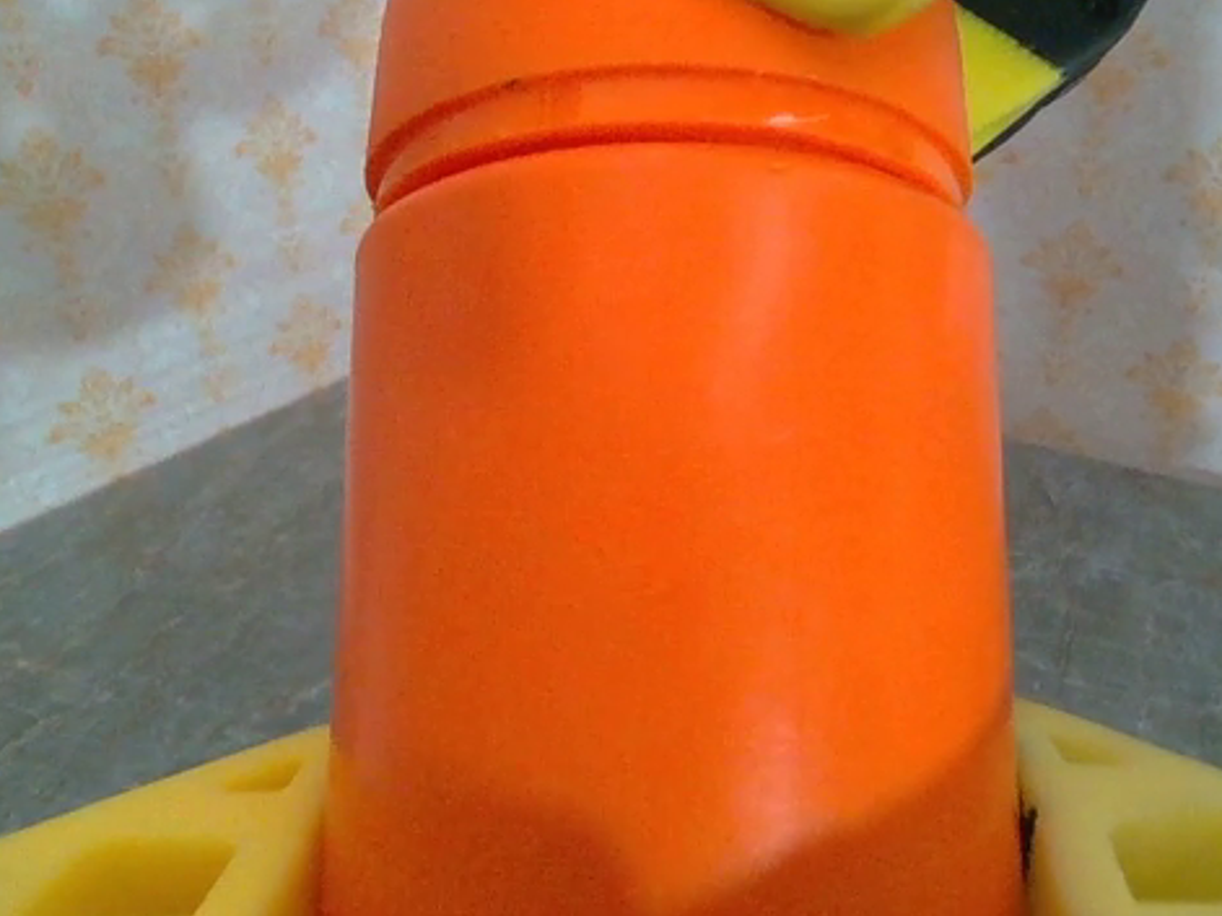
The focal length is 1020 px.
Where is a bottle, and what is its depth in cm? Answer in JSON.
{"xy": [670, 541], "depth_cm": 5.9}
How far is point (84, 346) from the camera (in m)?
0.529
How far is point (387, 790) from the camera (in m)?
0.063
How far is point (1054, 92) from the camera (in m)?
0.148
